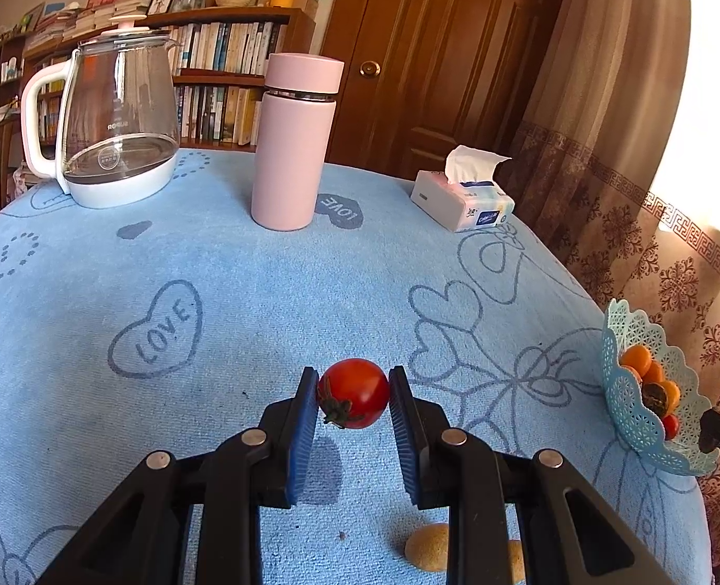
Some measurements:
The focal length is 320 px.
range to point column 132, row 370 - 14.4 centimetres
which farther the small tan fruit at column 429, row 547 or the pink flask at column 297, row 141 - The pink flask
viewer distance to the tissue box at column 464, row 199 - 35.6 centimetres
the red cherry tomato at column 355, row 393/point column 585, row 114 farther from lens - Point column 585, row 114
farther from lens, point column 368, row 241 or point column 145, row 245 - Point column 368, row 241
